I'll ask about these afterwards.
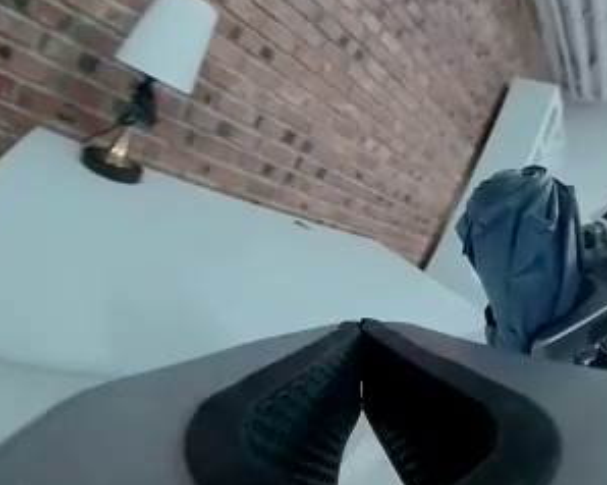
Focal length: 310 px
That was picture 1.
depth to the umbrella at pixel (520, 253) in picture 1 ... 19 centimeters
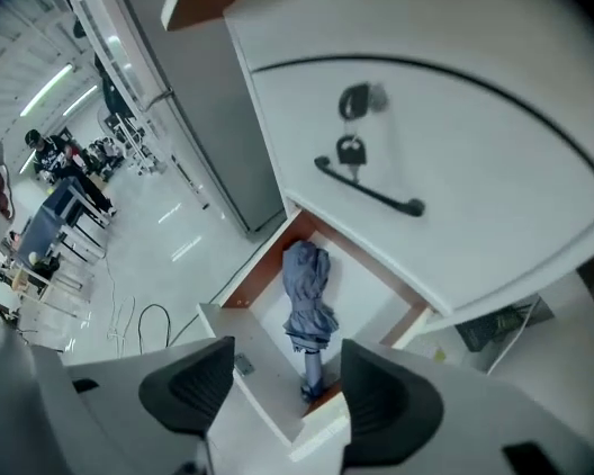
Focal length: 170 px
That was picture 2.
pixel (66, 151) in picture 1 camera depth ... 54 centimeters
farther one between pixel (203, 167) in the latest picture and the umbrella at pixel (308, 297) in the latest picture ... Pixel (203, 167) in the latest picture
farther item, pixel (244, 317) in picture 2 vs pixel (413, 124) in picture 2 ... Pixel (244, 317) in picture 2
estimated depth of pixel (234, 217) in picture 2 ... 73 centimeters
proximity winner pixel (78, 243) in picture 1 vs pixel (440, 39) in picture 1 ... Pixel (78, 243) in picture 1
